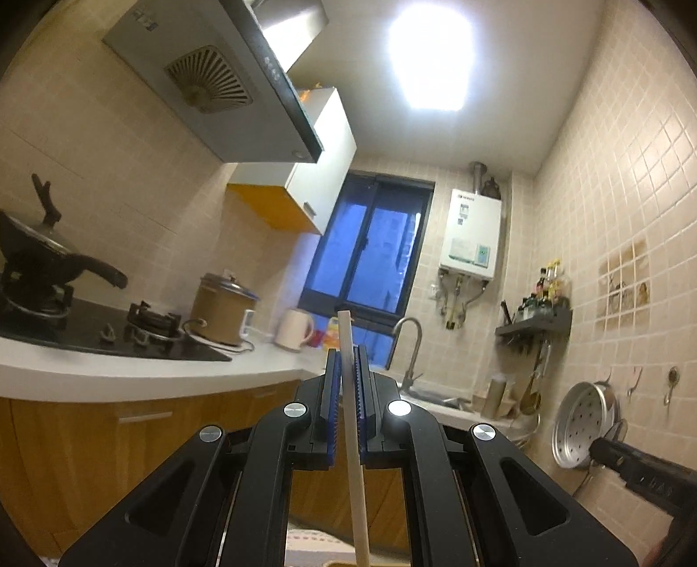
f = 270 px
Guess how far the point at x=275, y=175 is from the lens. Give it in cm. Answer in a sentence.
The camera is separated from the point at x=275, y=175 by 111.2 centimetres.

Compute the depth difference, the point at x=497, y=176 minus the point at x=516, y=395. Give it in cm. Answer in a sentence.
Taking the point at x=516, y=395 as the reference, the point at x=497, y=176 is farther away by 66.9 centimetres.

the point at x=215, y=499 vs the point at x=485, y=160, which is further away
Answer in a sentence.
As for the point at x=215, y=499 and the point at x=485, y=160, the farther away is the point at x=485, y=160.

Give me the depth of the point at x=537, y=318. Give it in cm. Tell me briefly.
The camera depth at the point at x=537, y=318 is 84.0 centimetres.

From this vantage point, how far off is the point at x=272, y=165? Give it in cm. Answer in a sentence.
In camera coordinates, the point at x=272, y=165 has a depth of 113.4 centimetres.

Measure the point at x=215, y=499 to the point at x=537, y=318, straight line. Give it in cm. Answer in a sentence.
Measured in 3D, the distance from the point at x=215, y=499 to the point at x=537, y=318 is 109.0 centimetres.

